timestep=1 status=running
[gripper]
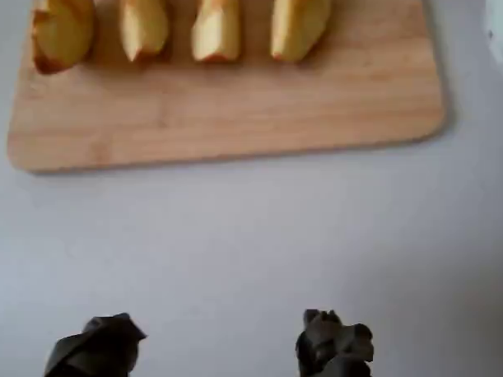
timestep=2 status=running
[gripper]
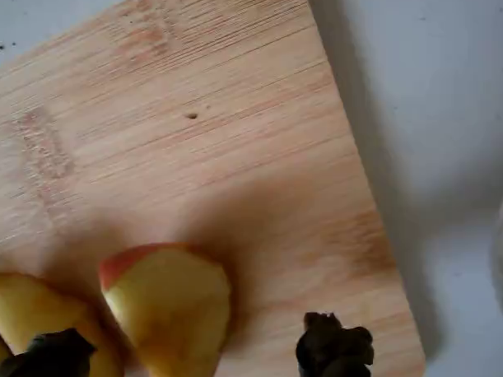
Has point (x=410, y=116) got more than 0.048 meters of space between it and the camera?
Yes
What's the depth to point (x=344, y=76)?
Around 0.104 meters
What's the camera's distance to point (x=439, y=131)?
Around 0.109 meters
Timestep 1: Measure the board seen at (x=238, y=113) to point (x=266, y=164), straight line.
Around 0.041 meters
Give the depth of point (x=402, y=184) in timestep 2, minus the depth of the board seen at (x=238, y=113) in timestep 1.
-0.080 meters
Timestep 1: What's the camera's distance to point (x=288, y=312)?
Around 0.152 meters
